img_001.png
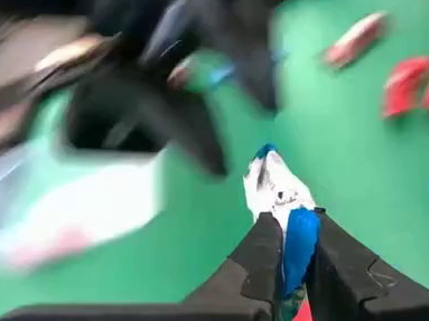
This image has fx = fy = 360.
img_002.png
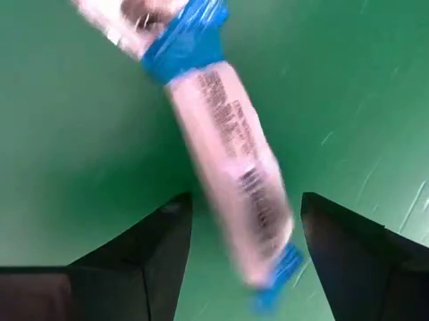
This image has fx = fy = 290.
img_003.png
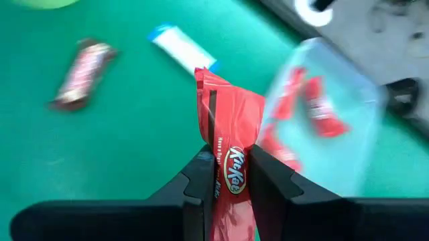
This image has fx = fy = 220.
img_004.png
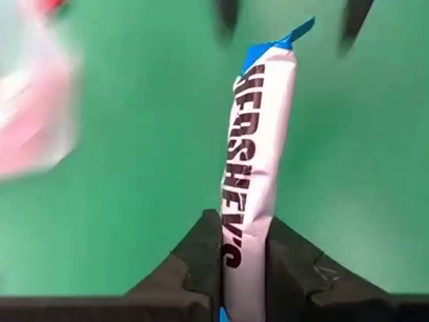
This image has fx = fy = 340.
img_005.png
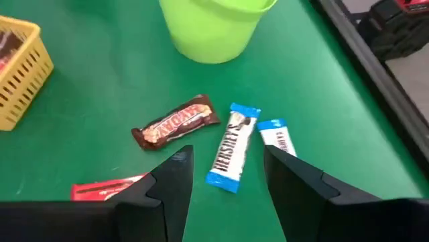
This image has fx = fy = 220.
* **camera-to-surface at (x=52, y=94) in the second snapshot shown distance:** 98mm.
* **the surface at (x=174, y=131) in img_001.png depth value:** 157mm.
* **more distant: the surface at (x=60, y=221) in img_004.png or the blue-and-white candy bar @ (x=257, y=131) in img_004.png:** The surface at (x=60, y=221) in img_004.png.
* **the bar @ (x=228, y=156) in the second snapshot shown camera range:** 92mm.
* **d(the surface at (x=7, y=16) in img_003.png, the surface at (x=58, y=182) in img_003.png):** 206mm.
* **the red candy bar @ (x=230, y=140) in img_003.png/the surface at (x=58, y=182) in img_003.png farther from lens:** The surface at (x=58, y=182) in img_003.png.
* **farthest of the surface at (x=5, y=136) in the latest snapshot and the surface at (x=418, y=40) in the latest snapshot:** The surface at (x=418, y=40) in the latest snapshot.
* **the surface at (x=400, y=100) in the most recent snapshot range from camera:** 251mm.
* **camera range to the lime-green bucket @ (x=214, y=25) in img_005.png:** 212mm.
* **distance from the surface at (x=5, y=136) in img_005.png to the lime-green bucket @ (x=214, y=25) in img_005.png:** 246mm.
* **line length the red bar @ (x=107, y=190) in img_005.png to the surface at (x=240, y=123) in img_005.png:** 150mm.
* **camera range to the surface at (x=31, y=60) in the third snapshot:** 246mm.
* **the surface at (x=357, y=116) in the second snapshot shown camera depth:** 117mm.
